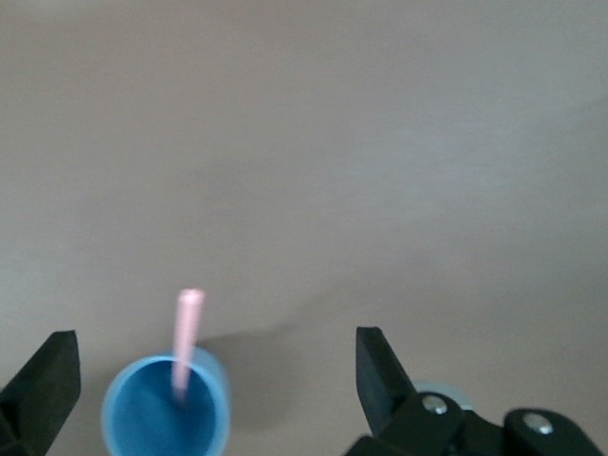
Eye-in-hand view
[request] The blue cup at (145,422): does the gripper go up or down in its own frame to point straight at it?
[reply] Down.
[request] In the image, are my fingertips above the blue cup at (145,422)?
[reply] Yes.
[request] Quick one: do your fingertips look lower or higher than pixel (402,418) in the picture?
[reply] Higher.
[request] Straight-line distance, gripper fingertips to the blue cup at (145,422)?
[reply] Roughly 24.2 cm.
